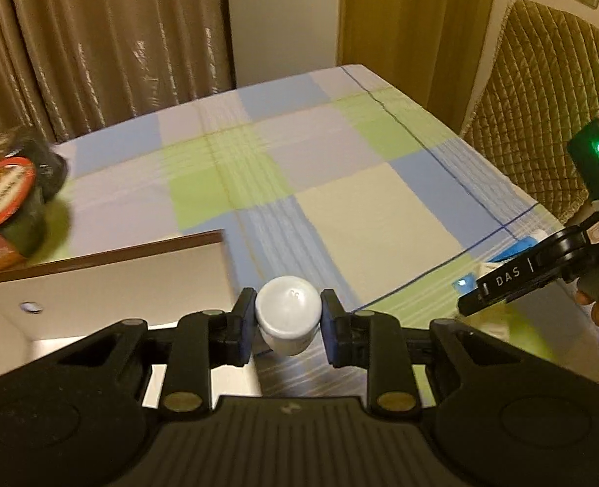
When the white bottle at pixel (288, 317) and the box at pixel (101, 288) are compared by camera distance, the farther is the box.
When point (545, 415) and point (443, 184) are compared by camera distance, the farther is point (443, 184).
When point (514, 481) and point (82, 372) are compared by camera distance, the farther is point (82, 372).
